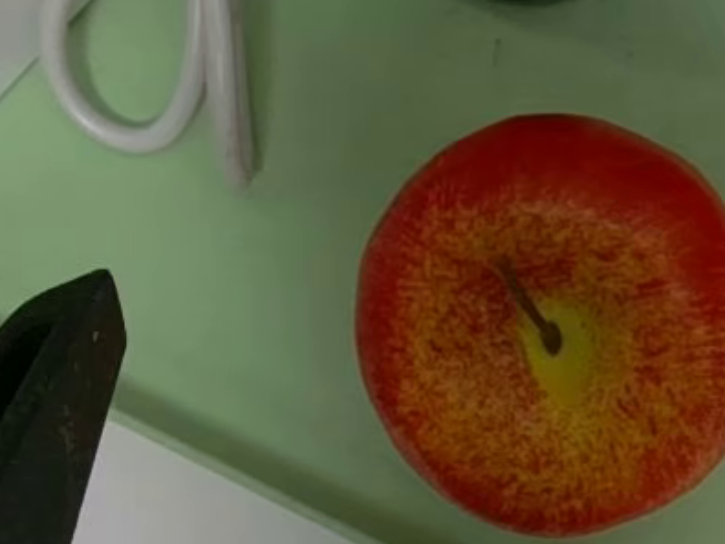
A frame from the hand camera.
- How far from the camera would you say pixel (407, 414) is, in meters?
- Its depth is about 0.208 meters.
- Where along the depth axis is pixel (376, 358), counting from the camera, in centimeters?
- The camera is 21.2 centimeters from pixel (376, 358).
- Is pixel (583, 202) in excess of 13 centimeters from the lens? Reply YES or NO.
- YES
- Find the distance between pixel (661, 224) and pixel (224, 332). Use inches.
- That's roughly 4.9 inches.
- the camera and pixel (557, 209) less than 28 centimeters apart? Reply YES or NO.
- YES
